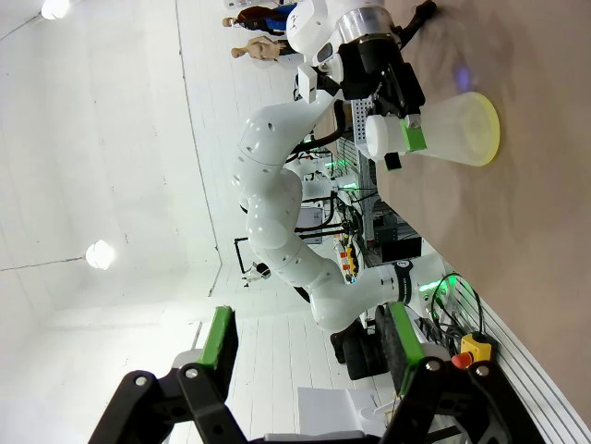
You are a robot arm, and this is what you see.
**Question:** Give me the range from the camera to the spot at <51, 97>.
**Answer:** I'd say 372.4 centimetres.

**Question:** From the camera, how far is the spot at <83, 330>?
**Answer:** About 347.5 centimetres.

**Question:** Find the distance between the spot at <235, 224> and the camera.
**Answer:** 486.6 centimetres, roughly.

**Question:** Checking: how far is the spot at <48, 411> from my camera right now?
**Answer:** Roughly 214.2 centimetres.

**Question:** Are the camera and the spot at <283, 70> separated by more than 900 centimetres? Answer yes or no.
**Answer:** no

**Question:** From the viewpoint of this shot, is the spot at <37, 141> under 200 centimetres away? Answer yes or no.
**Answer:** no

